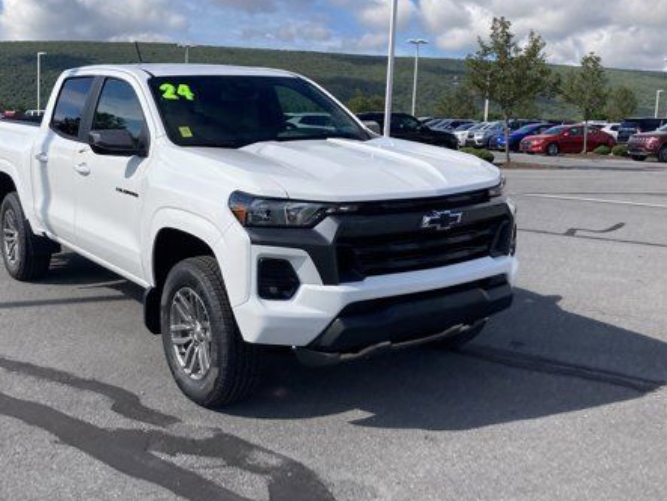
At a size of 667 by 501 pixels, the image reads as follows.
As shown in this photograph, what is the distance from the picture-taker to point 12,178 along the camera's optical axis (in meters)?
7.11

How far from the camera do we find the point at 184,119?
5.05m

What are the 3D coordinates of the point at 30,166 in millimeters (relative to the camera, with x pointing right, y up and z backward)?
(-2488, 692, -6630)

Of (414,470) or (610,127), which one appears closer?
(414,470)

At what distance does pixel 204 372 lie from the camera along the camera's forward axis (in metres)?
4.43

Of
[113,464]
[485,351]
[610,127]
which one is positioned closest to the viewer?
[113,464]

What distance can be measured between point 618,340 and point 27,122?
5266mm

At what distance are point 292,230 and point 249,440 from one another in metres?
1.06

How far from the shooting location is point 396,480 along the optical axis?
3738mm

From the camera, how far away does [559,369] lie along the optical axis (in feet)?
17.3

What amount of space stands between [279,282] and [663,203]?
12695mm

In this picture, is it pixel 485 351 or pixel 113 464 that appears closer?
pixel 113 464

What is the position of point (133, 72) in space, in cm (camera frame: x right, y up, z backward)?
(-135, 120, -546)

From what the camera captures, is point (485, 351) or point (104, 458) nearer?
point (104, 458)

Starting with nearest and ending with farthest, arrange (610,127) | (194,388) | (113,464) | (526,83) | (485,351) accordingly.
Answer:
(113,464), (194,388), (485,351), (526,83), (610,127)

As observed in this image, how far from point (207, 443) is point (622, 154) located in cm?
3573

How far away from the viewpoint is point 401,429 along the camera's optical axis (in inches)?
169

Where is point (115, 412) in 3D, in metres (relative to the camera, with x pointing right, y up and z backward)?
(-1.17, -0.87, -4.39)

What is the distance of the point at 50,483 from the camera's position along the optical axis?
11.7ft

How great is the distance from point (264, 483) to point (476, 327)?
1.77 m

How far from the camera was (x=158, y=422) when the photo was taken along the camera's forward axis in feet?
14.1

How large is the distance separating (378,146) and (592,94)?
37.0m

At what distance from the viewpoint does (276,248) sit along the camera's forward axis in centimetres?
393
